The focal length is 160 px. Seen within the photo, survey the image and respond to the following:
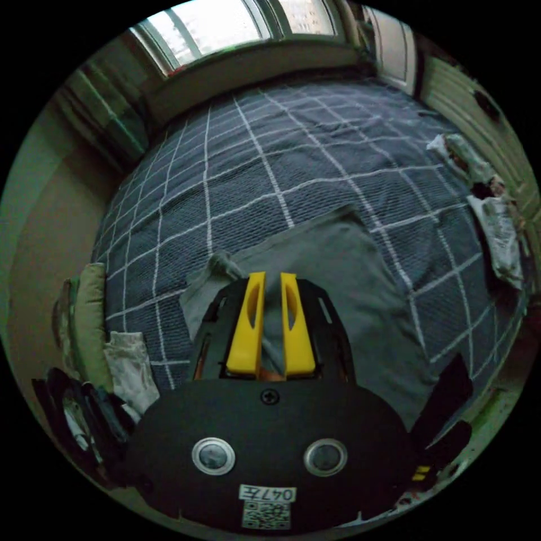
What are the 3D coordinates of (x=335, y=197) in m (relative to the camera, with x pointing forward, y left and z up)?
(0.368, -0.161, 0.200)

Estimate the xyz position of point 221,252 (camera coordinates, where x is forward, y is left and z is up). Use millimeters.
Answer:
(375, 127, 53)

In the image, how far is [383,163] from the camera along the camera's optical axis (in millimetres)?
372

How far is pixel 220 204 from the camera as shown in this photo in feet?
1.395

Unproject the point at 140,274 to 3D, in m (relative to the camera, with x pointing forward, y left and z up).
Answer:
(0.432, 0.463, -0.002)

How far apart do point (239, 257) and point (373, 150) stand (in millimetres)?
600

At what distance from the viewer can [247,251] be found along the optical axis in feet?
1.192

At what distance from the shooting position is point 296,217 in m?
0.371

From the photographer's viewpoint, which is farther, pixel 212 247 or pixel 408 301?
pixel 212 247

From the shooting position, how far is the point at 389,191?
347mm

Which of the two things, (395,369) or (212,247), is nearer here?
(395,369)

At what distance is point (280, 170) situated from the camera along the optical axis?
1.376 feet

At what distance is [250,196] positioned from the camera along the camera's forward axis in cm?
41.1

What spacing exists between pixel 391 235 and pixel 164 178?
919mm

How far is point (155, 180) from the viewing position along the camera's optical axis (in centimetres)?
58.9

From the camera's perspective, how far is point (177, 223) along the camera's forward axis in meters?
0.446

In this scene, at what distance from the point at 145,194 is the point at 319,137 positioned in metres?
0.829

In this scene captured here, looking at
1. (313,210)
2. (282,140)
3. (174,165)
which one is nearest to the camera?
(313,210)

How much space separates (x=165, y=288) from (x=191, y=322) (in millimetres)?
140

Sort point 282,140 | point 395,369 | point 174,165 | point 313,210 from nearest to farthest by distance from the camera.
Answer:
point 395,369
point 313,210
point 282,140
point 174,165

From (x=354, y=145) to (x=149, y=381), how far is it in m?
1.009

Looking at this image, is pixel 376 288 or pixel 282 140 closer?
pixel 376 288

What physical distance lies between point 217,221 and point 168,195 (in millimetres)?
330
